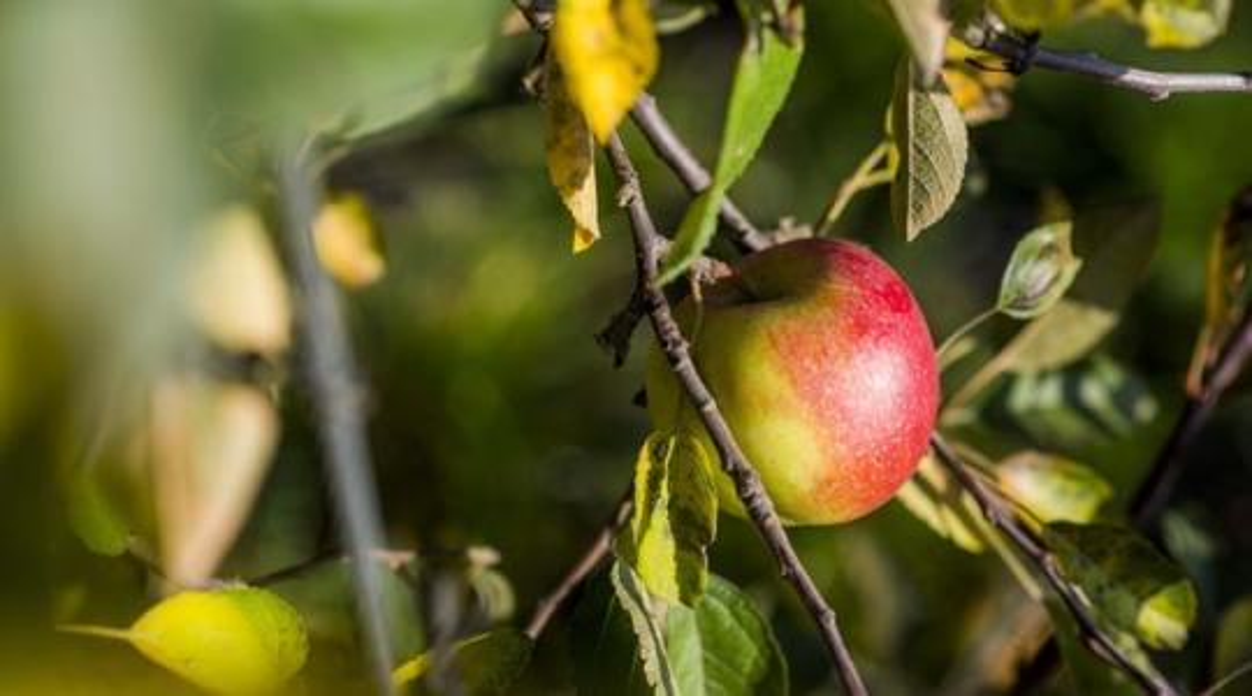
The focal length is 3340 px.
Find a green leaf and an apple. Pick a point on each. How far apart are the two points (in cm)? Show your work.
Green leaf: at (923, 151), depth: about 79.1 cm
Apple: at (810, 377), depth: about 81.9 cm
Difference in the image plane: about 5.9 cm
Depth difference = 81.9 - 79.1 = 2.8 cm
Straight-line distance = sqrt(difference in the image plane^2 + depth difference^2) = sqrt(5.9^2 + 2.8^2) = 6.5 cm
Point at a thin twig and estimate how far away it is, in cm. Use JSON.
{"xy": [692, 170], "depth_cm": 91.1}
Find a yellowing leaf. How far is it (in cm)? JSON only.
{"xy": [207, 469], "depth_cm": 83.2}
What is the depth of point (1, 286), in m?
0.52
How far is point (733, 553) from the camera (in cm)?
113.4
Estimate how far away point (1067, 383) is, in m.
1.10
